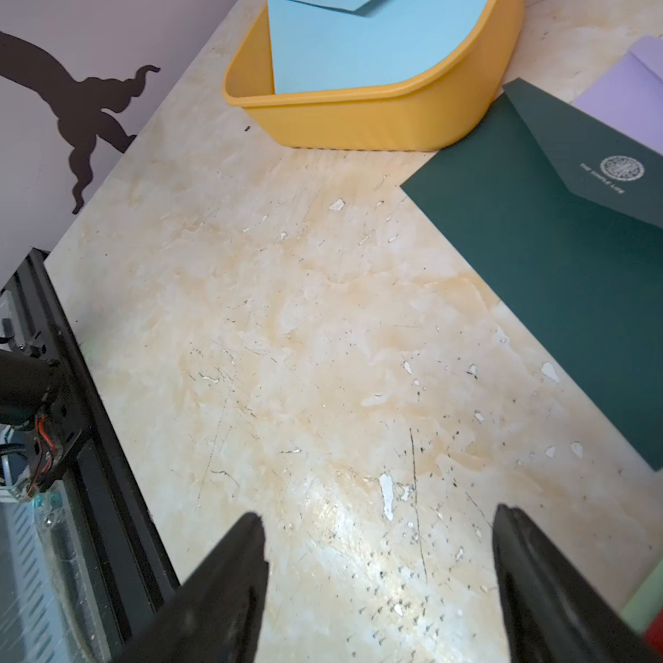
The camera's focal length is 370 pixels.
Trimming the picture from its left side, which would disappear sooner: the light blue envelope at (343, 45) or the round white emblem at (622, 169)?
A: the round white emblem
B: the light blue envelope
B
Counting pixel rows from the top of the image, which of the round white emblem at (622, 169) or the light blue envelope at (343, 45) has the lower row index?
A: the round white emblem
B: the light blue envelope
B
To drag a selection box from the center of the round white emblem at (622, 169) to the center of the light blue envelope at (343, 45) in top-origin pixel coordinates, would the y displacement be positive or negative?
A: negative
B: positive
A
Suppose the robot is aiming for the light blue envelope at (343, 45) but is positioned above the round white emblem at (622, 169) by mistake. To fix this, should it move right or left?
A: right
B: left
B
